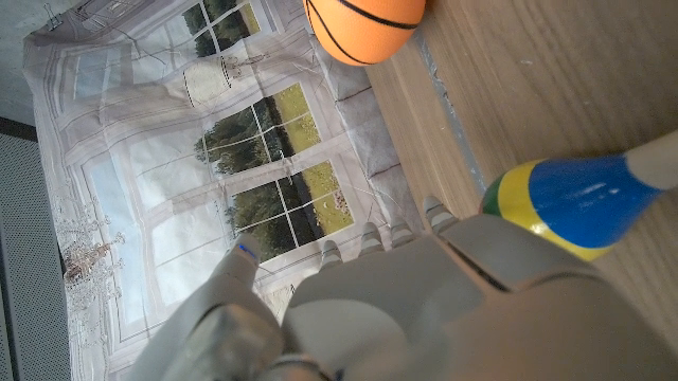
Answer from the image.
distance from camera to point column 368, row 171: 52 cm.
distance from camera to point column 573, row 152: 14 cm.
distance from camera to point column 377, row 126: 54 cm.
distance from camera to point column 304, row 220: 50 cm.
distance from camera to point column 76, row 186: 57 cm.
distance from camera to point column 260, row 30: 62 cm.
